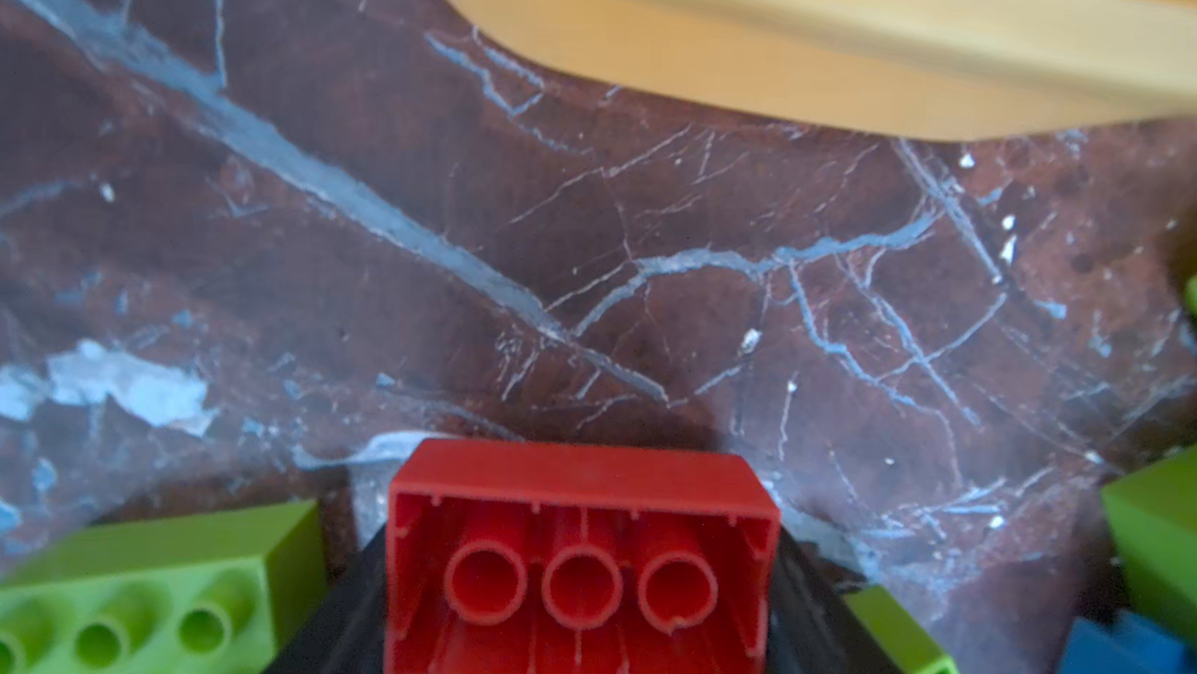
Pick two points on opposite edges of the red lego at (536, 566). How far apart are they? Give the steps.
Real span ≈ 6.0 cm
Edge pixels: (387, 560), (769, 577)
Span in the image = sqrt((769 - 387)^2 + (577 - 560)^2) = 382 px
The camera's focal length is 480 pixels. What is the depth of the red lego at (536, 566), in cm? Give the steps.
Distance from the camera = focal length * real span / span in the image = 480 * 6.0 / 382 = 7.5 cm
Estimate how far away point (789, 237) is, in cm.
10.2
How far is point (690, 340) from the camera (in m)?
0.10
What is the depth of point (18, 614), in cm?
8.2
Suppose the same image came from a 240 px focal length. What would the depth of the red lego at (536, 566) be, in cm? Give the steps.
Distance from the camera = focal length * real span / span in the image = 240 * 6.0 / 382 = 3.8 cm
